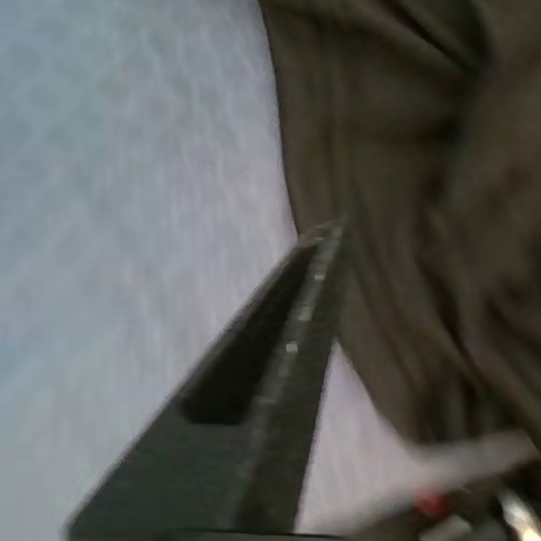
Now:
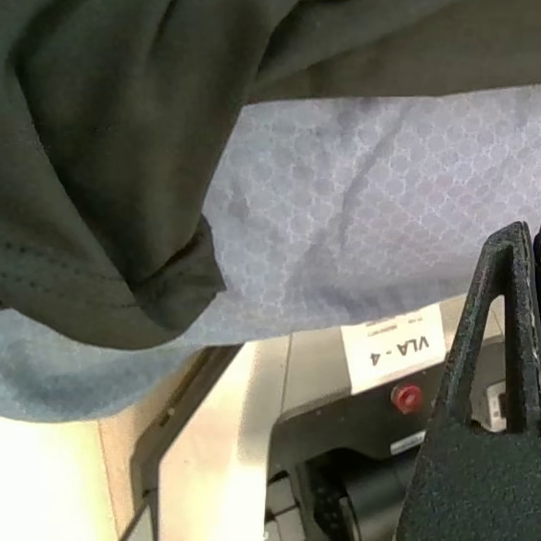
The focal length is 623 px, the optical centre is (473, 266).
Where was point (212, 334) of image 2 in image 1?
out of view
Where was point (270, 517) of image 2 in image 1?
out of view
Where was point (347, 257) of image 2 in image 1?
out of view
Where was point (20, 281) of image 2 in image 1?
out of view
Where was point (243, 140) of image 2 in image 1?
out of view
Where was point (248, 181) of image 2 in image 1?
out of view
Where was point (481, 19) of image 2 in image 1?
out of view
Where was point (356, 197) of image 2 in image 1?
out of view
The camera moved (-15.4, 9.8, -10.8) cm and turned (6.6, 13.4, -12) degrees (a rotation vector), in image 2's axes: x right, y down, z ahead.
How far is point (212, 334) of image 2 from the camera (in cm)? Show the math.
Match in image 1: out of view, so can't triangulate
Depth ≈ 22.5 cm
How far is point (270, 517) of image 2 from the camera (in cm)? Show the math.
Match in image 1: out of view, so can't triangulate
Depth ≈ 60.2 cm
